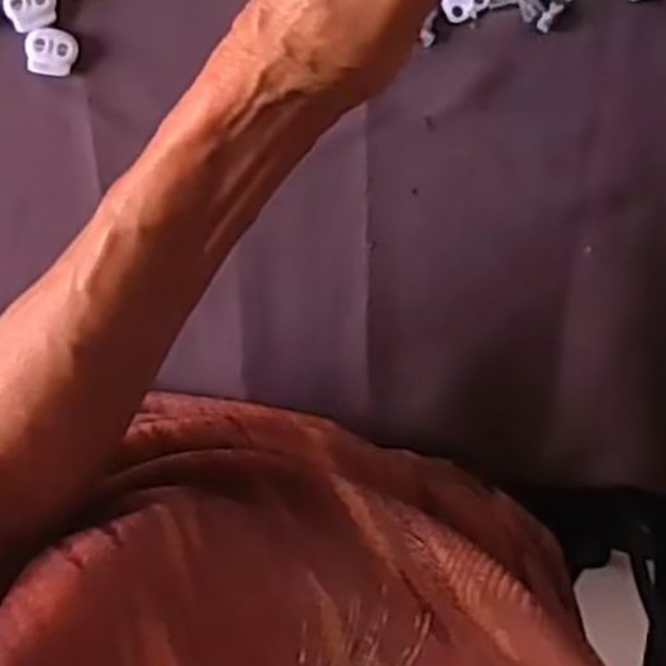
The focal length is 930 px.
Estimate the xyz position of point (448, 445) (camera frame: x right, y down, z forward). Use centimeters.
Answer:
(4.9, 4.9, 42.5)

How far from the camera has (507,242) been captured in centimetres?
41.6

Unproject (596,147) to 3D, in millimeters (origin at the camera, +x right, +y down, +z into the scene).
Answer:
(109, -79, 413)

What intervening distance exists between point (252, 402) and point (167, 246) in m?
0.145

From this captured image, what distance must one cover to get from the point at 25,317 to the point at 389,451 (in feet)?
0.600

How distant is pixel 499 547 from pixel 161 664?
17.1cm

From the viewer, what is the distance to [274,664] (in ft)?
0.996

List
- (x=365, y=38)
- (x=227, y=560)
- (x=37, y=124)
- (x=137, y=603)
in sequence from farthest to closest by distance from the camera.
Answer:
(x=37, y=124), (x=227, y=560), (x=137, y=603), (x=365, y=38)

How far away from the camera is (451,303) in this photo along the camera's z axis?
419 millimetres

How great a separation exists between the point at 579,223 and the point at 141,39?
20.3 centimetres

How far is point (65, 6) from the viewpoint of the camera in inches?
14.89

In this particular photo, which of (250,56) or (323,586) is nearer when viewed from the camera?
(250,56)

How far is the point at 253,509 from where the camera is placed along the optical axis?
35.6 cm

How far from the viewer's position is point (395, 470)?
0.409 meters

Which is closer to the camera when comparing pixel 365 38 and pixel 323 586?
pixel 365 38

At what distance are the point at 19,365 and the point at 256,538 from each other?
0.358 ft

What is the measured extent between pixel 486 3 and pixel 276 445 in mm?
203

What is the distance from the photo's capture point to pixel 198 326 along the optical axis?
1.345ft

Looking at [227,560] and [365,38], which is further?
[227,560]

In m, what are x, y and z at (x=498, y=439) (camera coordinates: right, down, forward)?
(0.070, 0.046, 0.427)

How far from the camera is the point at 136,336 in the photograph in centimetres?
30.2

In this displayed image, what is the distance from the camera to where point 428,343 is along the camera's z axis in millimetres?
420

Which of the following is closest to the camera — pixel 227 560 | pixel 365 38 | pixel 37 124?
pixel 365 38
